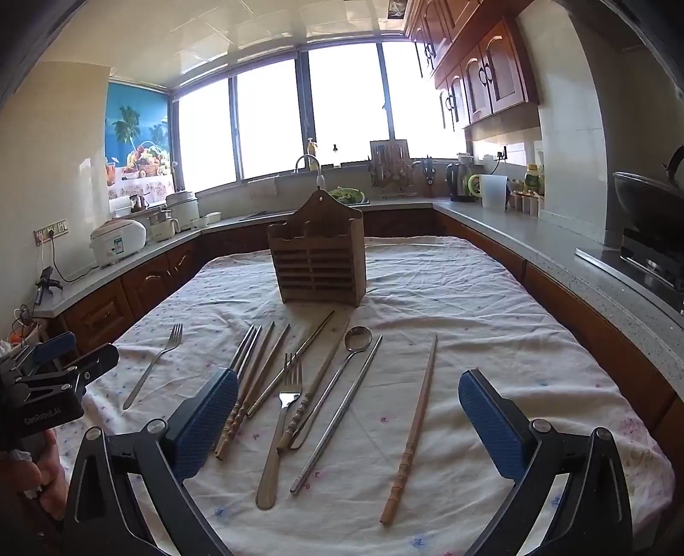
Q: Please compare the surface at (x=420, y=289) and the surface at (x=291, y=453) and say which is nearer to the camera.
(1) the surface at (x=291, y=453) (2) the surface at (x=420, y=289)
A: 1
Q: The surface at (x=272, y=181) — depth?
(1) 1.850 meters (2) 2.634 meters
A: 1
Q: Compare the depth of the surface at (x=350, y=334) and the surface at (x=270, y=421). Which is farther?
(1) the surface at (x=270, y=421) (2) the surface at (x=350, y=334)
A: 2
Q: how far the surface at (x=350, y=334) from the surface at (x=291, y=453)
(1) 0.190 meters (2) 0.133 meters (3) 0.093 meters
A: 1
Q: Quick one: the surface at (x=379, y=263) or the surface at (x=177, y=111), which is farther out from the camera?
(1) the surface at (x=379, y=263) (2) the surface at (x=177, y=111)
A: 2
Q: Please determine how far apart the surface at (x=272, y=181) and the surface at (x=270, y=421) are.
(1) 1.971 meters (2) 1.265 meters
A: 1
